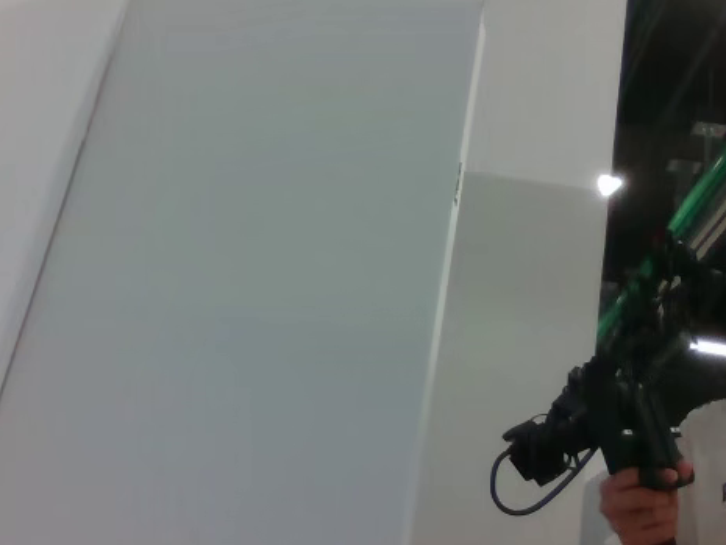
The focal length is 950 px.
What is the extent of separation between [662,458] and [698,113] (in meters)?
4.237

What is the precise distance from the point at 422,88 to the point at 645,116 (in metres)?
4.285

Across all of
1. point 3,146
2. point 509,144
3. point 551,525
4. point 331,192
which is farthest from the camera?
point 509,144

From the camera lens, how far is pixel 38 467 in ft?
2.575

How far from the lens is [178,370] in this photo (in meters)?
0.823

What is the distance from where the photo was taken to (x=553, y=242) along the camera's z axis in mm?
2031

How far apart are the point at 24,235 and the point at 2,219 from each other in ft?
0.142

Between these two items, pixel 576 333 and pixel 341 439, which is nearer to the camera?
pixel 341 439

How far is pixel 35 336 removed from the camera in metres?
0.832

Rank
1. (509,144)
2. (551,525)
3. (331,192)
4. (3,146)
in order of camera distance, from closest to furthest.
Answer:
(3,146)
(331,192)
(551,525)
(509,144)

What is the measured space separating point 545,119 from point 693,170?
3.387 m

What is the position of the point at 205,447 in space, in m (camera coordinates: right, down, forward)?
(-0.133, 0.148, 0.796)

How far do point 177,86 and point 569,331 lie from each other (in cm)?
120.6

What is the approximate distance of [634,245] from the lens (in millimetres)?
5905

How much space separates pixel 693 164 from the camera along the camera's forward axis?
5.192 meters

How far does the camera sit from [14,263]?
0.810 meters

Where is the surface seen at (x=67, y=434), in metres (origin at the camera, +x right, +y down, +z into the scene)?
(-0.250, 0.138, 0.797)

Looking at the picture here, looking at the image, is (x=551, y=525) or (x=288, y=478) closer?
(x=288, y=478)

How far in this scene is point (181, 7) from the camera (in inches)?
39.10

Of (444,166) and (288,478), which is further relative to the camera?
(444,166)

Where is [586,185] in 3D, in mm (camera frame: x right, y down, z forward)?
(478, -189, 2084)

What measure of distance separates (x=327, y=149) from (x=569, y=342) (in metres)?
1.142

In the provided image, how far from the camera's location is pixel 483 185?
2085 mm
